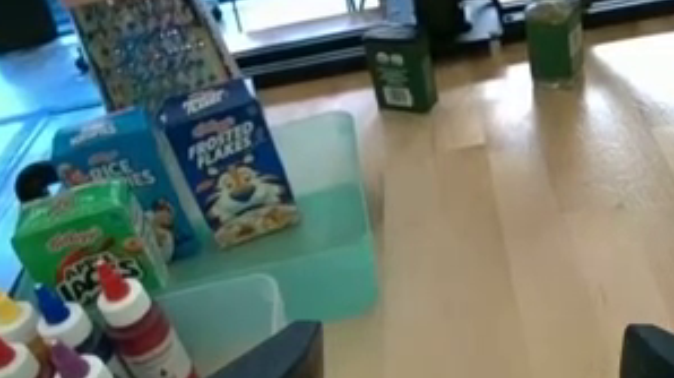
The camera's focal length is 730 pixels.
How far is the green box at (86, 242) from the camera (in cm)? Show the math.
Physical size ≈ 7.4 cm
Opposite edges: (77, 186), (96, 297)
Apparent size = √((96 - 77)² + (297 - 186)²) = 113 px
Distance from the camera = focal length · physical size / apparent size = 730 · 7.4 / 113 = 47.8 cm
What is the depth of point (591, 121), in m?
0.66
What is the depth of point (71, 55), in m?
3.28
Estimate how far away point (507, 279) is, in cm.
52.3
